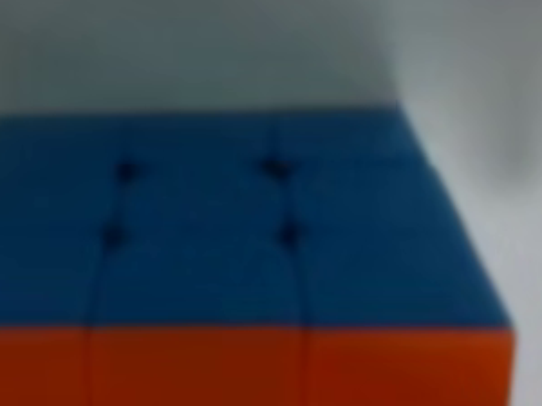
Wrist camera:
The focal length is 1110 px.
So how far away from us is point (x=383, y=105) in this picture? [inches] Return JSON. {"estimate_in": 5.7}
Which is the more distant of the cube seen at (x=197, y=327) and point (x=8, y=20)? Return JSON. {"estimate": "point (x=8, y=20)"}
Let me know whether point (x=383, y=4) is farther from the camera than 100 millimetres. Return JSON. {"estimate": true}
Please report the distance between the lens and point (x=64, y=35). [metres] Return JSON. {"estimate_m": 0.140}
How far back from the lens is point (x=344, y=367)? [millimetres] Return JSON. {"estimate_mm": 104}
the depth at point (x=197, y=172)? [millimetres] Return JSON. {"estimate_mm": 131}
